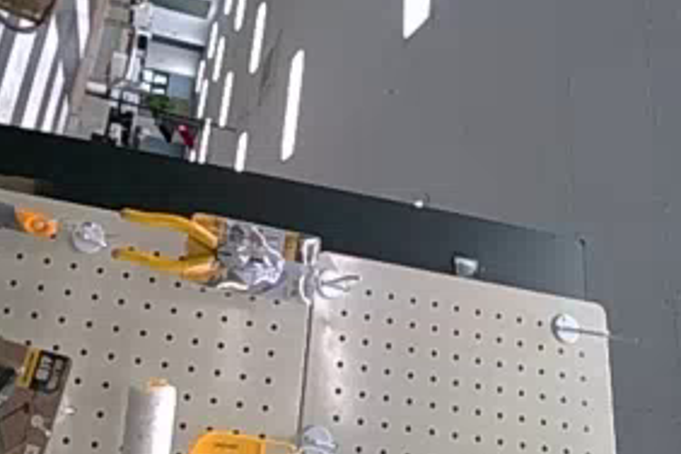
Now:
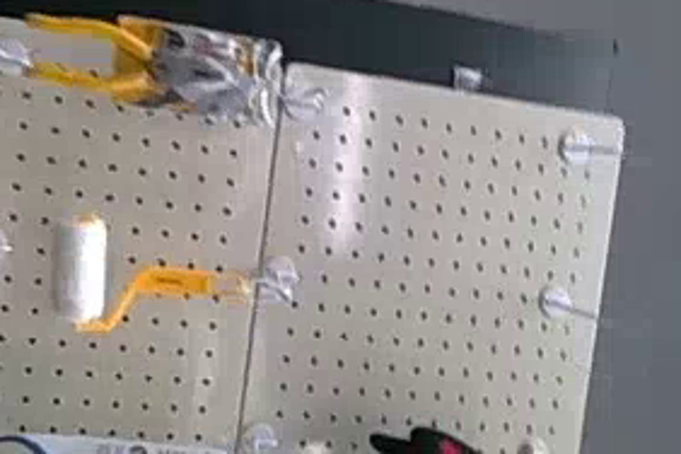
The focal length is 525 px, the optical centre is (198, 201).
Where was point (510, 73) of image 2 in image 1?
[501, 264]
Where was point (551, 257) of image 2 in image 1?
[564, 432]
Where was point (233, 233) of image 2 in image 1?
[274, 401]
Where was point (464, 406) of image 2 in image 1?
out of view
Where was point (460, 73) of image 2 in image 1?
[459, 262]
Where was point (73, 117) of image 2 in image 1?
[137, 290]
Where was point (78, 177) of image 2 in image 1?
[138, 345]
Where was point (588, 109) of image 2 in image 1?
[571, 295]
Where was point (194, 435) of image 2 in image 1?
out of view
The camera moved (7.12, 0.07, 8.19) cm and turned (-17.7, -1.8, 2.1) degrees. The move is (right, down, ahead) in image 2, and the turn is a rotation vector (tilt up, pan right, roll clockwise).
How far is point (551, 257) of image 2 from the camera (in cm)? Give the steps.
Match in image 1: (564, 432)
Lens distortion: small
Corrected for the turn = (564, 432) rotated by (17.7, 1.8, -2.1) degrees = (564, 247)
Shift in x = 564 − 551 = 13 px
Pixels from centre = 564 − 198 = 366 px
Depth = (focal length × move right − pixels from centre × move ahead) ÷ shift = (525 × 7.12 − 366 × 8.19) ÷ 13 = (3738 − 2997.54) ÷ 13 = 740.46 ÷ 13 = 57.0 cm
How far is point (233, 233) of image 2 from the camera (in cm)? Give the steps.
Match in image 1: (274, 401)
Lens distortion: small
Corrected for the turn = (274, 401) rotated by (17.7, 1.8, -2.1) degrees = (290, 228)
Shift in x = 290 − 233 = 57 px
Pixels from centre = 290 − 198 = 92 px
Depth = (focal length × move right − pixels from centre × move ahead) ÷ shift = (525 × 7.12 − 92 × 8.19) ÷ 57 = (3738 − 753.48) ÷ 57 = 2984.52 ÷ 57 = 52.4 cm
